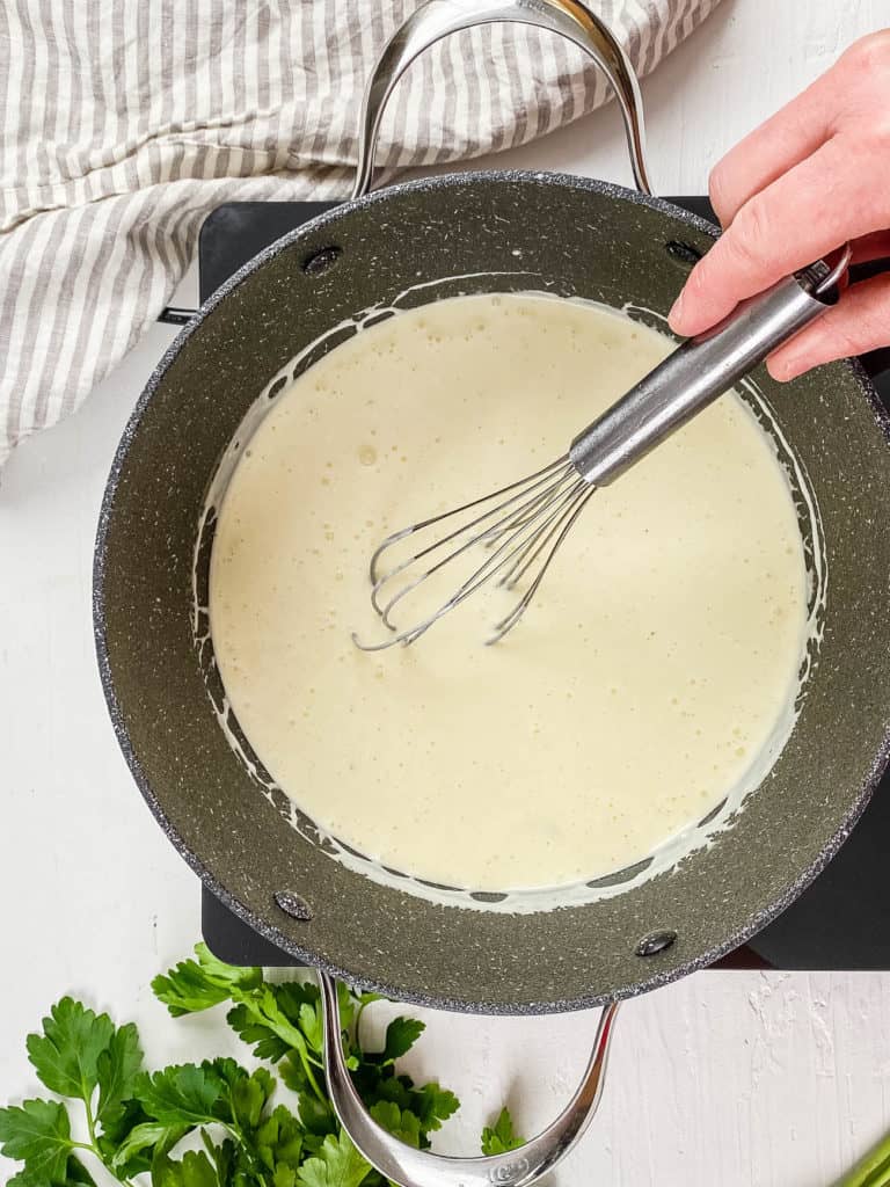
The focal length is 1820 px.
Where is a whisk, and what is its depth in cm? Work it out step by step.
Pixel: (588, 463)
Endpoints: (359, 645), (847, 260)
Apparent span = √((847 − 359)² + (645 − 260)²) = 622 px
True span ≈ 19.3 cm
Depth = focal length × true span / apparent span = 1820 × 19.3 / 622 = 56.5 cm
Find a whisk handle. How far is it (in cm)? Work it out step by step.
Pixel: (702, 373)
Endpoints: (577, 467), (847, 256)
Apparent span = √((847 − 577)² + (467 − 256)²) = 343 px
True span ≈ 10.1 cm
Depth = focal length × true span / apparent span = 1820 × 10.1 / 343 = 53.6 cm
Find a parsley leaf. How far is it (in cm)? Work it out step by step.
Pixel: (202, 983)
Endpoints: (154, 993), (261, 970)
Apparent span = √((261 − 154)² + (993 − 970)²) = 109 px
True span ≈ 4.1 cm
Depth = focal length × true span / apparent span = 1820 × 4.1 / 109 = 68.5 cm
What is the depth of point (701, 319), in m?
0.53
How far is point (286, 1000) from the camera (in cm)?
68.1
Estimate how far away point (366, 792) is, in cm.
66.8
